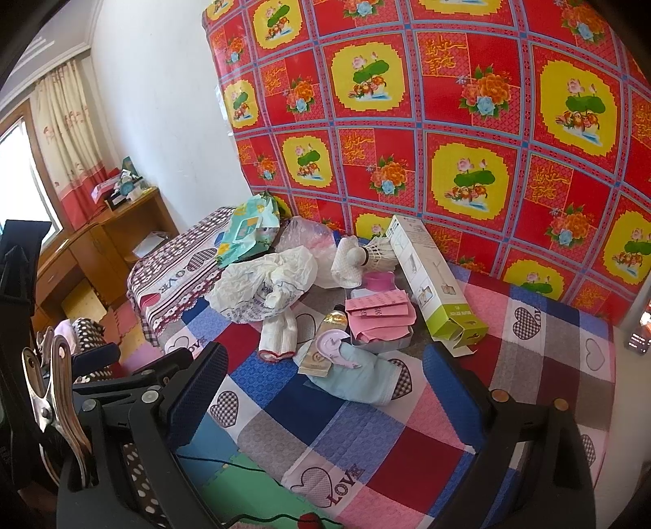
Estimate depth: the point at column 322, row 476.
197 mm
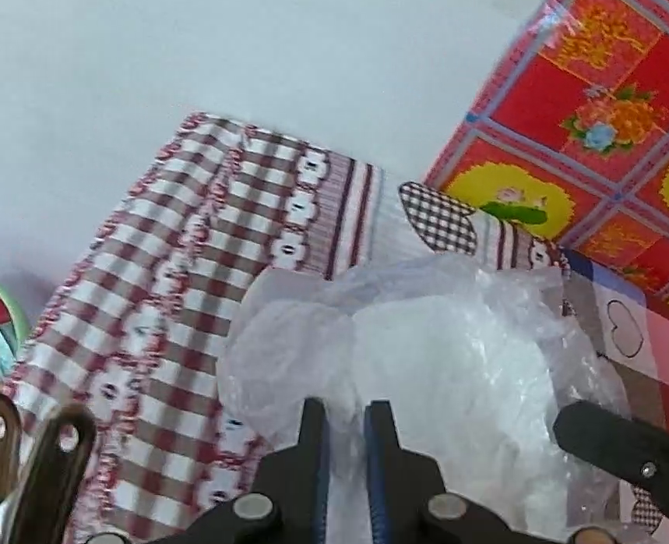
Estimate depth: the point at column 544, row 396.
153 mm
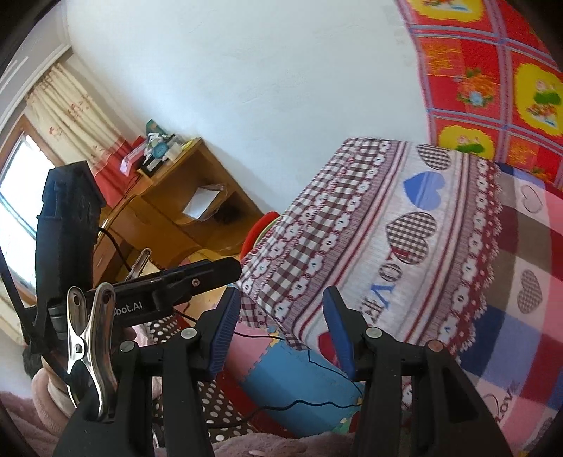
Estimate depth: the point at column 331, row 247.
304 mm
